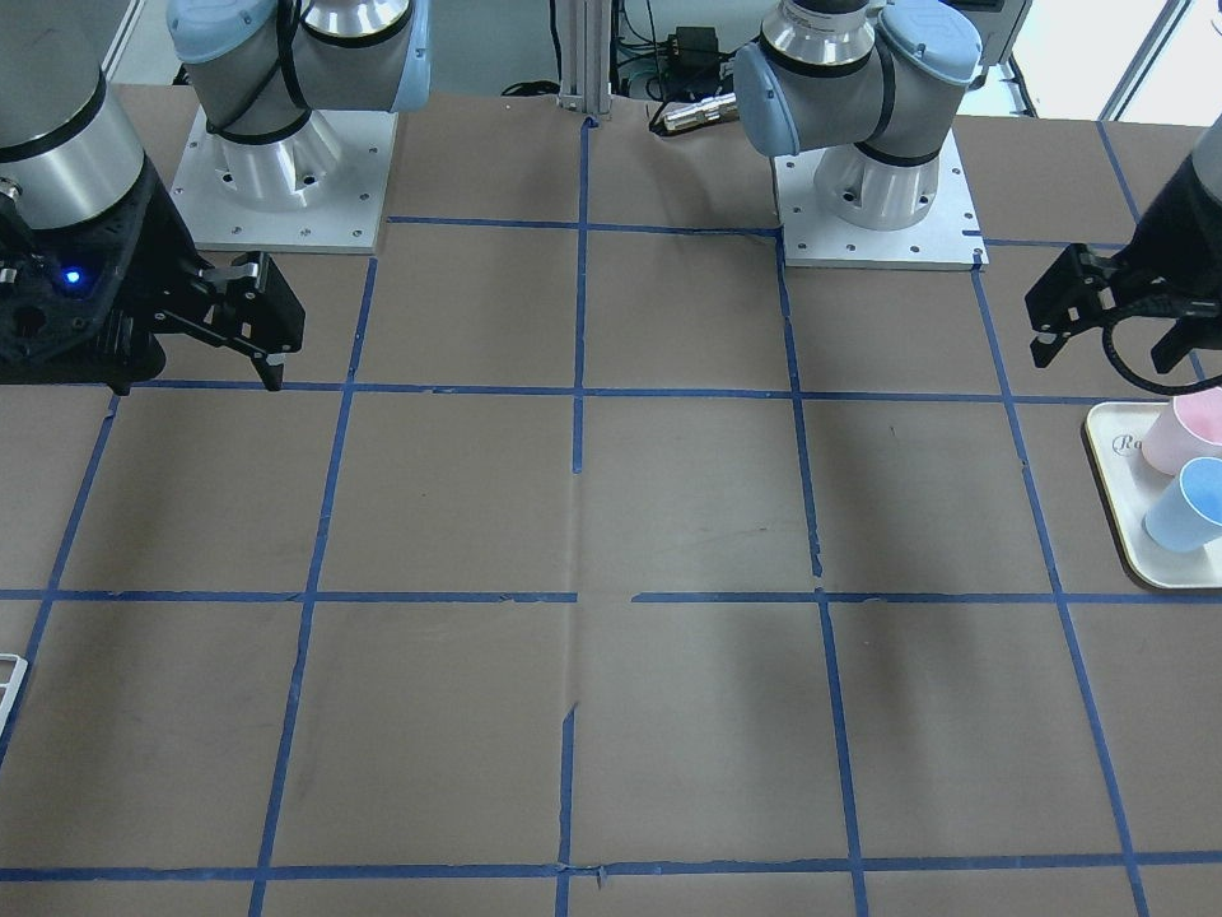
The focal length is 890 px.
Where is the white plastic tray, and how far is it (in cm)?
(1118, 433), 97.2 cm
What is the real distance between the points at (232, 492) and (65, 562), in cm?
15.9
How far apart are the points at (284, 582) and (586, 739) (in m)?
0.32
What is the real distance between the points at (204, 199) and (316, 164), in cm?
15.1
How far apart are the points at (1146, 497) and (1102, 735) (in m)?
0.27
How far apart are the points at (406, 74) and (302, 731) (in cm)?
66.0
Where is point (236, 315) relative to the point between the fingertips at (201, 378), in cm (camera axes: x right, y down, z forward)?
4.5, -3.2, -5.1
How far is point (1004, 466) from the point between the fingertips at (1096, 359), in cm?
32.2
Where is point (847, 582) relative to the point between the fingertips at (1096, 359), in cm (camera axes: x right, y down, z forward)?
-12.8, 19.1, 22.9
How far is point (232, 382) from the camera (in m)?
0.95
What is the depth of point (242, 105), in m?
0.95
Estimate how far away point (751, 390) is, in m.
0.99
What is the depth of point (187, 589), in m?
0.84
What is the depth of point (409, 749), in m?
0.78
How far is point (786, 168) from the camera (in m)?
1.14
